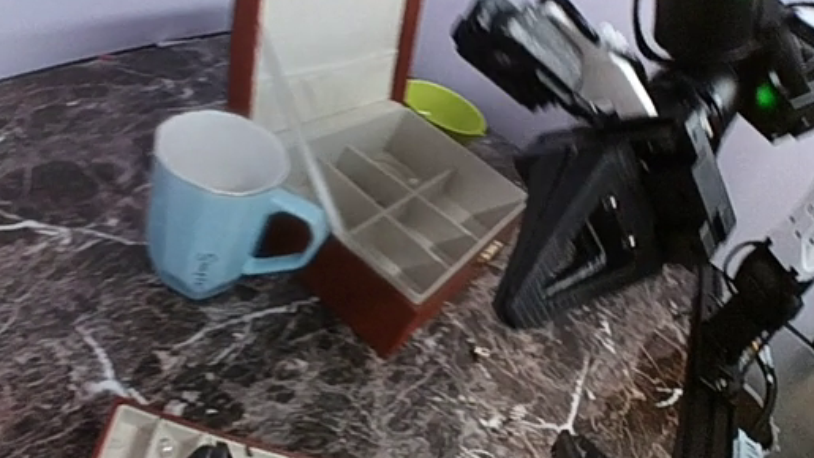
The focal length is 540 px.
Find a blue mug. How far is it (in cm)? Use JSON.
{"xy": [222, 166], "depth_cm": 34.2}
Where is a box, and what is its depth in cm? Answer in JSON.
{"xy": [334, 0], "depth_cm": 44.2}
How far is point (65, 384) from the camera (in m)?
0.266
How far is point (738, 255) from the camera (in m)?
0.711
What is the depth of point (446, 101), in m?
0.690
